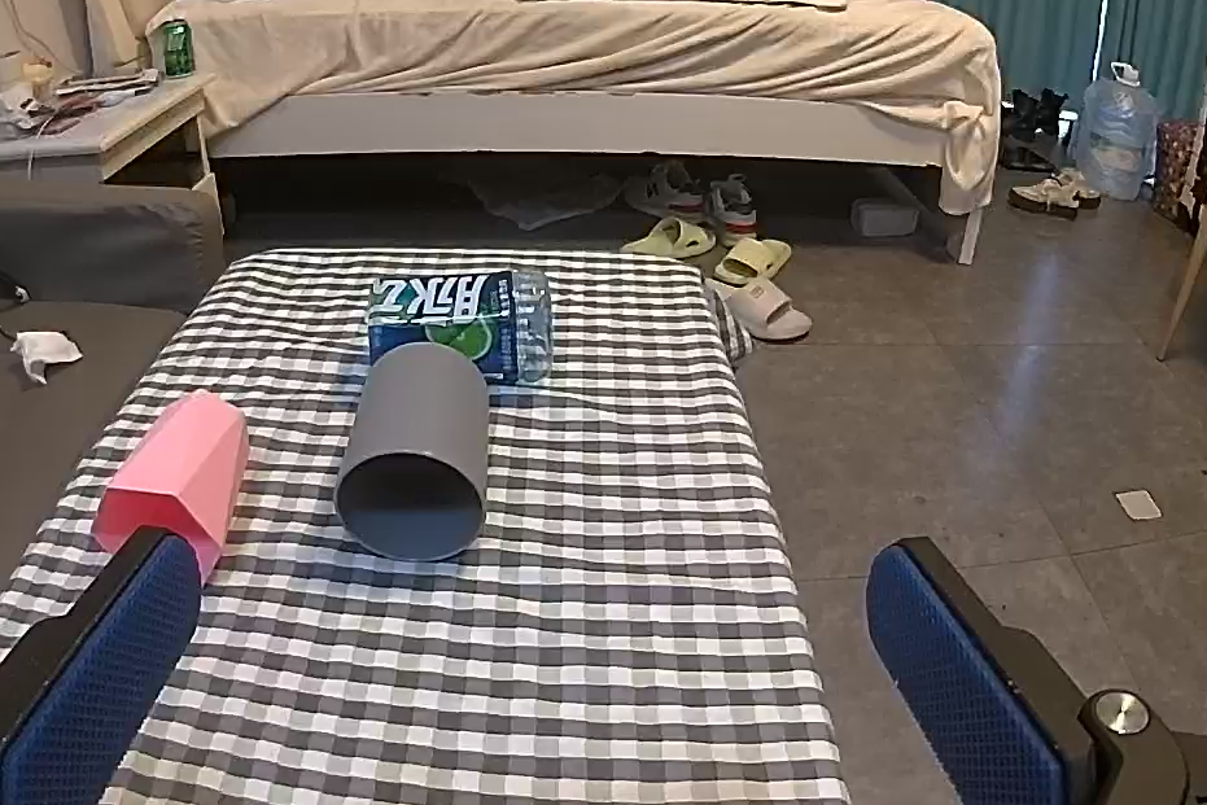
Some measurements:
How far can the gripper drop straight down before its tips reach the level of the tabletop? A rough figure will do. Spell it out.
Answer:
Nineteen centimetres.
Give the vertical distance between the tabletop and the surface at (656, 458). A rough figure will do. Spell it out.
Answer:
Zero centimetres.
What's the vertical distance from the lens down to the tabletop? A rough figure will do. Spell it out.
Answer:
Twenty-nine centimetres.
